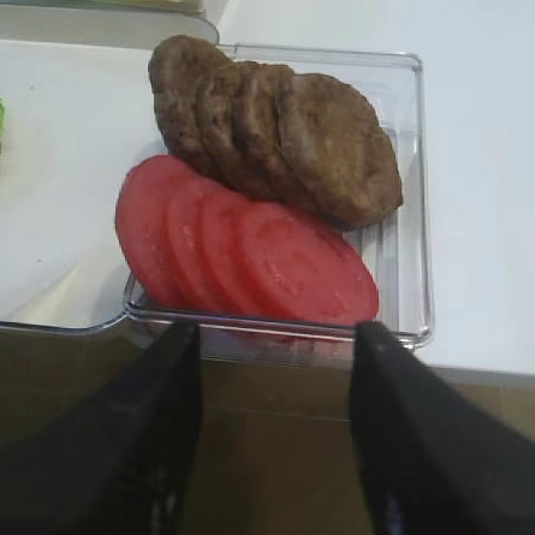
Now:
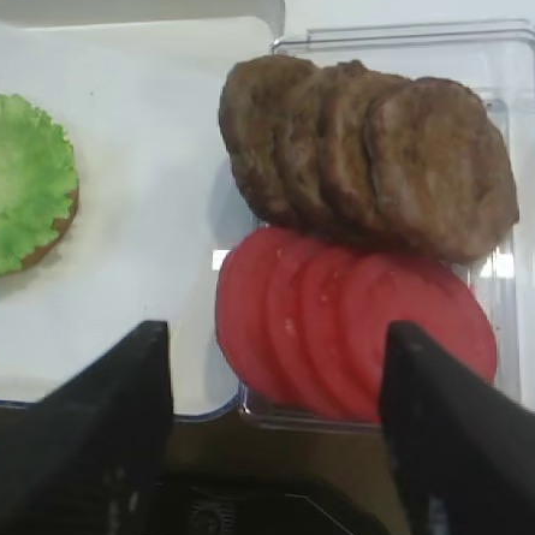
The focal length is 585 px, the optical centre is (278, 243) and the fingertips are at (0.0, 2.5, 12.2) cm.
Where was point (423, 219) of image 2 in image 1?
[320, 163]
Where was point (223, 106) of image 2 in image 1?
[154, 56]
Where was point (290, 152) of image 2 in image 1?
[209, 101]
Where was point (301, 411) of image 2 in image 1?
[190, 307]
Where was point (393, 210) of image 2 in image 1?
[294, 154]
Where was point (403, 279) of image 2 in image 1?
[298, 228]
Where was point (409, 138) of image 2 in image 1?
[312, 106]
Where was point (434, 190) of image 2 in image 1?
[331, 151]
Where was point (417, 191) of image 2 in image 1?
[316, 143]
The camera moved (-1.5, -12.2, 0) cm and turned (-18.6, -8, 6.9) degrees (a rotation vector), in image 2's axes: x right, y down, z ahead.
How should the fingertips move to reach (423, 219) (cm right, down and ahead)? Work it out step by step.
Match in image 1: (320, 163)
Lens distortion: small
Without the rotation = (320, 163) rotated by (18.6, 8, -6.9) degrees = (389, -62)
Disparity in y = -62 - 219 = -281 px
Pixels from centre = -62 - 243 = -305 px
Depth = (focal length * move down - pixels from centre * move ahead) / disparity = (585 * (-12.2) - (-305) * 0) / (-281) = (-7137 - 0) / (-281) = -7137 / (-281) = 25.4 cm
Right of the camera = (x - centre x) * depth / focal length = (423 - 278) * 25.4 / 585 = 6.3 cm
Down from the camera = (y - centre y) * depth / focal length = (219 - 243) * 25.4 / 585 = -1.0 cm
Offset = (right, down, depth) - fingertips = (6.3, -1.0, 25.4) - (0.0, 2.5, 12.2) = (6.3, -3.5, 13.2) cm
Would the fingertips close on that exact spot? no
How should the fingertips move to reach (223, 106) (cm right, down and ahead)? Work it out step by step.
Match in image 1: (154, 56)
Lens distortion: small
Without the rotation = (154, 56) rotated by (18.6, 8, -6.9) degrees = (187, -163)
Disparity in y = -163 - 106 = -269 px
Pixels from centre = -163 - 243 = -406 px
Depth = (focal length * move down - pixels from centre * move ahead) / disparity = (585 * (-12.2) - (-406) * 0) / (-269) = (-7137 - 0) / (-269) = -7137 / (-269) = 26.5 cm
Right of the camera = (x - centre x) * depth / focal length = (223 - 278) * 26.5 / 585 = -2.5 cm
Down from the camera = (y - centre y) * depth / focal length = (106 - 243) * 26.5 / 585 = -6.2 cm
Offset = (right, down, depth) - fingertips = (-2.5, -6.2, 26.5) - (0.0, 2.5, 12.2) = (-2.5, -8.7, 14.3) cm
Would the fingertips close on that exact spot? no
